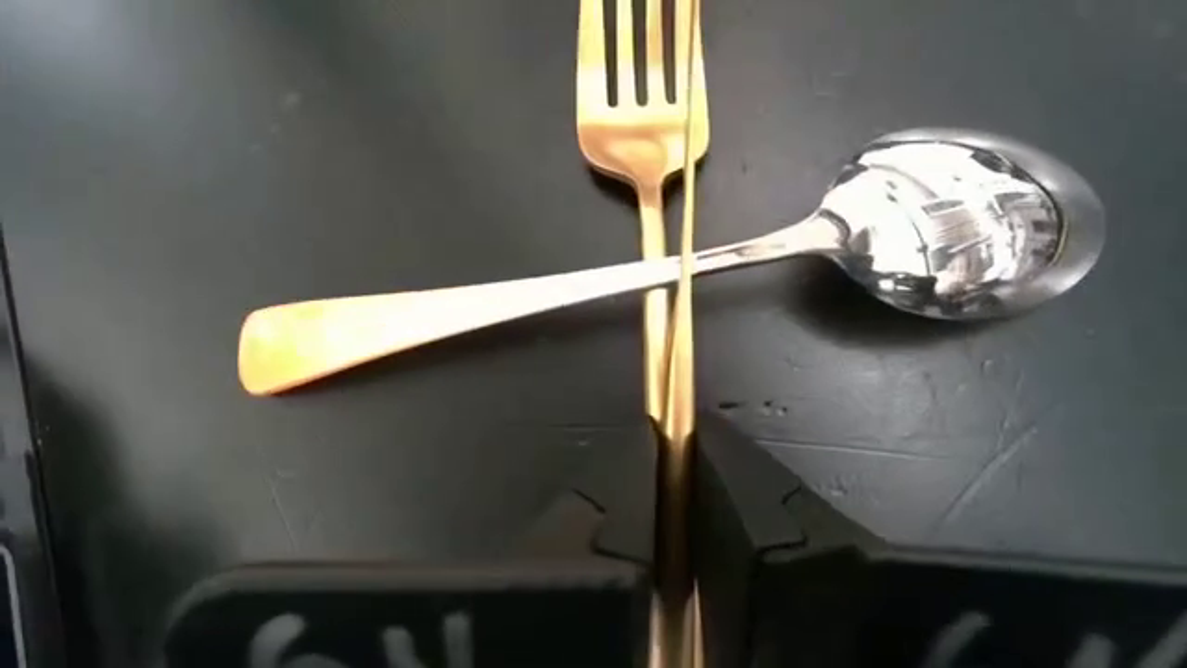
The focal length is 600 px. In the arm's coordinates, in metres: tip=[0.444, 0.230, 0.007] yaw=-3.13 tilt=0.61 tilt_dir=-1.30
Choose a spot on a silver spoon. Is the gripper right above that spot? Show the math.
Silver spoon: at (946, 212)
Spot straight below the gripper: (661, 440)
Error right in the picture ~ 0.050 m
Error up in the picture ~ 0.037 m
Picture right, in the arm's axes = (cos(yaw), sin(yaw)) = (cos(-3.13), sin(-3.13)) = (-1.000, -0.012)
Picture up, in the arm's axes = (-sin(yaw), cos(yaw)) = (0.012, -1.000)
Move = error right * picture right + error up * picture up = 0.050 * (-1.000, -0.012) + 0.037 * (0.012, -1.000) = (-0.050, -0.038) m
New position = tip + move = (0.444, 0.230) + (-0.050, -0.038) = (0.394, 0.192) m
Length of the move = sqrt((-0.050)**2 + (-0.038)**2) = 0.063 m
Lined up (within 0.02 m)? 0.063 >= 0.02, so no
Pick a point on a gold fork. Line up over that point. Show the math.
Gold fork: at (637, 145)
Spot straight below the gripper: (661, 440)
Error right in the picture ~ -0.002 m
Error up in the picture ~ 0.056 m
Picture right, in the arm's axes = (cos(yaw), sin(yaw)) = (cos(-3.13), sin(-3.13)) = (-1.000, -0.012)
Picture up, in the arm's axes = (-sin(yaw), cos(yaw)) = (0.012, -1.000)
Move = error right * picture right + error up * picture up = -0.002 * (-1.000, -0.012) + 0.056 * (0.012, -1.000) = (0.003, -0.056) m
New position = tip + move = (0.444, 0.230) + (0.003, -0.056) = (0.447, 0.174) m
Length of the move = sqrt(0.003**2 + (-0.056)**2) = 0.056 m
Lined up already (within 0.02 m)? 0.056 >= 0.02, so no
